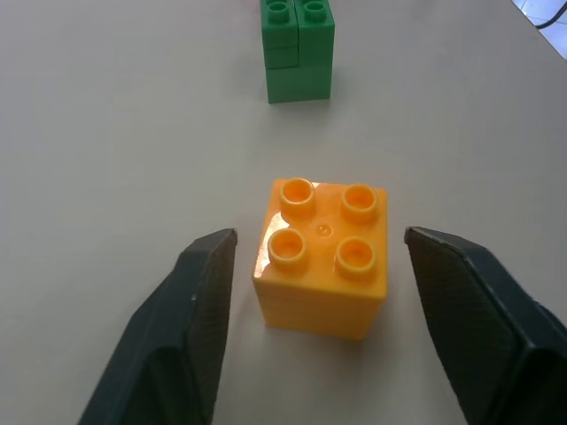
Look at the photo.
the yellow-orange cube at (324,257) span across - 3.2 cm
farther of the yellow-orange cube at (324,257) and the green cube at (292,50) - the green cube
